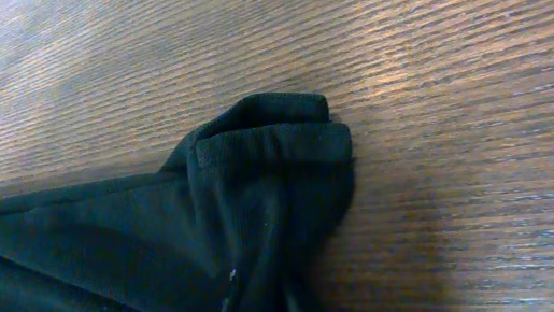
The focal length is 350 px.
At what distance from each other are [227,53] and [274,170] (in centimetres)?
4.8

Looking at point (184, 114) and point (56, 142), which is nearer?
point (184, 114)

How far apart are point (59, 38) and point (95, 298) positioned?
0.390ft

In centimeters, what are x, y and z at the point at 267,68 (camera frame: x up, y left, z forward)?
(2.9, 0.3, 11.5)

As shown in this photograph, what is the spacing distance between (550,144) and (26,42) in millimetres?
214

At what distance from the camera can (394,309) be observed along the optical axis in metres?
0.089

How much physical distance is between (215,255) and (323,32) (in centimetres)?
7.7

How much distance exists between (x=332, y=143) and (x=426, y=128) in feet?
0.081

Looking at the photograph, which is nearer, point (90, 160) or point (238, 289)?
point (238, 289)

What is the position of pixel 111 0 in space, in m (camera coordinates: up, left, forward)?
(0.068, 0.073, 0.149)

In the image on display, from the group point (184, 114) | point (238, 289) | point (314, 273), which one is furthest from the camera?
point (184, 114)

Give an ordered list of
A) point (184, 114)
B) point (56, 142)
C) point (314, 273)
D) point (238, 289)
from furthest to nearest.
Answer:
1. point (56, 142)
2. point (184, 114)
3. point (314, 273)
4. point (238, 289)

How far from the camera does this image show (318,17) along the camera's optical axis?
0.365 ft

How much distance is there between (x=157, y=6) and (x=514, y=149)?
131 millimetres

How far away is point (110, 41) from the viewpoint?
14.5 centimetres

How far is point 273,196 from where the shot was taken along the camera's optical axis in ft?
0.329

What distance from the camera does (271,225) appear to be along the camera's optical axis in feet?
0.326

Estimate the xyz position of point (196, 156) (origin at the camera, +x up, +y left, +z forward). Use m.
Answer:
(0.000, 0.025, 0.106)

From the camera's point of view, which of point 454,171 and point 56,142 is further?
point 56,142

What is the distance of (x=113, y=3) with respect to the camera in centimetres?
14.8

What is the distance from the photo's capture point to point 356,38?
0.106 m

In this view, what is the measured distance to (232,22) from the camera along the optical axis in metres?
0.123

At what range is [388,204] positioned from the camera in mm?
94
